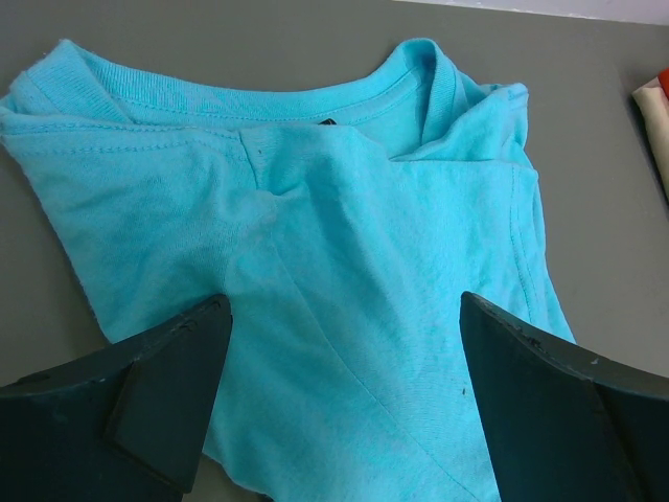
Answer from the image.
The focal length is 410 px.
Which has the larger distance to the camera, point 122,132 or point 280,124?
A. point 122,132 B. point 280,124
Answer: B
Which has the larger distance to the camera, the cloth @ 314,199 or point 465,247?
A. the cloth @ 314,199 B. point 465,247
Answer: B
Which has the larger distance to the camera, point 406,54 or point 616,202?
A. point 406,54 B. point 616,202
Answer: B
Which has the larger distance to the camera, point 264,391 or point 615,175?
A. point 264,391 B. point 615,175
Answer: B
